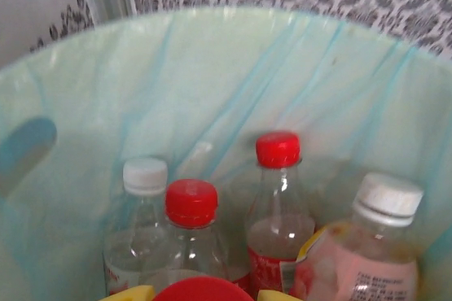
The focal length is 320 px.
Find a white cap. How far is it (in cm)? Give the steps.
Position in the image: (388, 200)
Edge pixels: (378, 222), (396, 178)
Size in pixels = √((396 - 378)² + (222 - 178)²) = 48 px
Physical size ≈ 2.7 cm
Distance from the camera = focal length · physical size / size in pixels = 320 · 2.7 / 48 = 18.0 cm
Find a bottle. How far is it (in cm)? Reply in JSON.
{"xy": [136, 227], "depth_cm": 23.0}
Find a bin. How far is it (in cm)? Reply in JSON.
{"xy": [181, 88], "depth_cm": 20.3}
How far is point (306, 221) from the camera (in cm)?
23.8
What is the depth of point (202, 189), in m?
0.200
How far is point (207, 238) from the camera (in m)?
0.209
